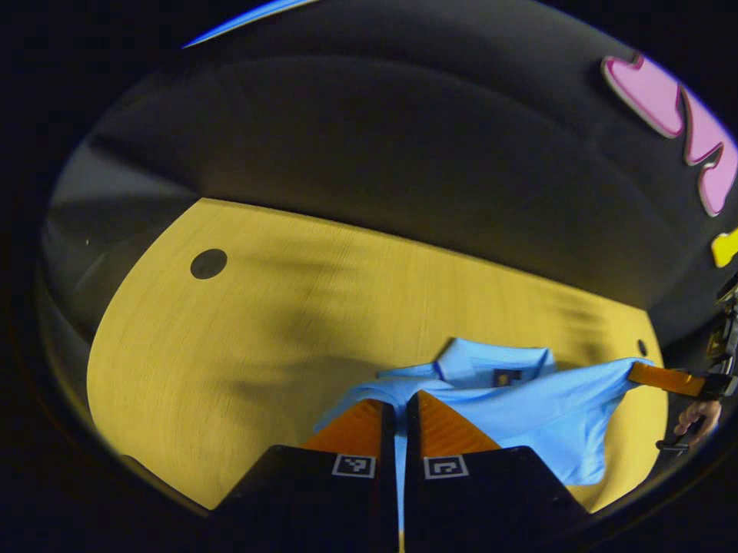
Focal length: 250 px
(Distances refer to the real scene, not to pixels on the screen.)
distance from the point at 560,212 to the point at 237,382 is roughly 403mm
Along the camera's viewing axis, the point at 522,236 is 275mm out.
The range from the camera to the point at 594,170 is 142mm.
Comparing the point at 402,146 with the point at 327,246, the nearer to the camera is the point at 402,146.
Of the point at 560,212 and the point at 439,410, nearest the camera position is the point at 439,410.
